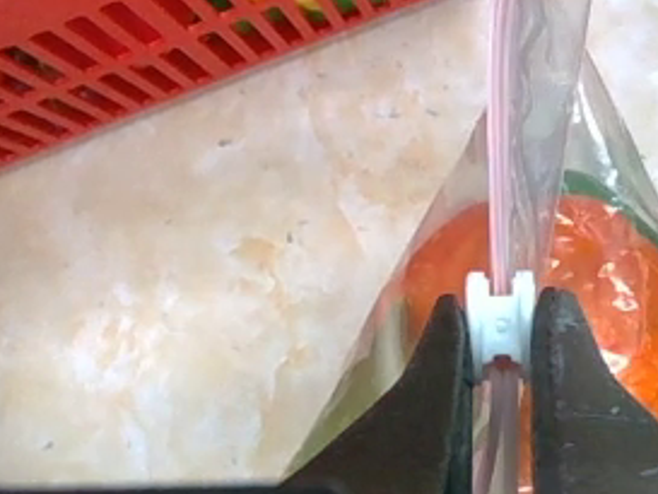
Tell me how far into the scene pixel (357, 193) sits, measured from the camera.
(A) 90.7 inches (B) 41.2 inches (C) 8.5 inches (D) 18.7 inches

(D) 18.7 inches

Find the distance between pixel (425, 372) and pixel (357, 193).
(A) 6.6 inches (B) 31.4 inches (C) 68.5 inches (D) 14.4 inches

(D) 14.4 inches

Of the two, pixel (654, 153) and pixel (360, 480), which is closest to the camera?
(A) pixel (360, 480) (B) pixel (654, 153)

(A) pixel (360, 480)

Depth estimate for pixel (425, 372), please.
(A) 2.3 inches (B) 1.2 inches (C) 4.4 inches

(C) 4.4 inches

Give the depth of pixel (656, 454) relative to the camera.
(A) 1.6 inches (B) 3.5 inches

(B) 3.5 inches

How long would a straight line from pixel (360, 480) to pixel (360, 109) be?
(A) 10.0 inches (B) 16.2 inches (C) 41.8 inches (D) 26.0 inches

(B) 16.2 inches

